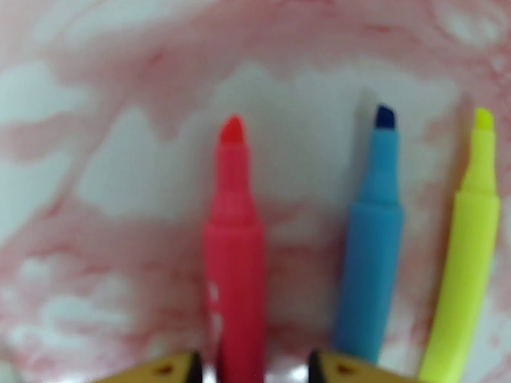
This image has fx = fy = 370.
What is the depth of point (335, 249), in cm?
10.0
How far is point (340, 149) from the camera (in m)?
0.10
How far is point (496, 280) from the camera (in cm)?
10.8
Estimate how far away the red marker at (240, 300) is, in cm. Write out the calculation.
Real span ≈ 1.5 cm
Endpoints: (205, 302), (266, 300)
Span in pixels = √((266 - 205)² + (302 - 300)²) = 61 px
Distance = focal length · real span / span in pixels = 370 · 1.5 / 61 = 9.1 cm
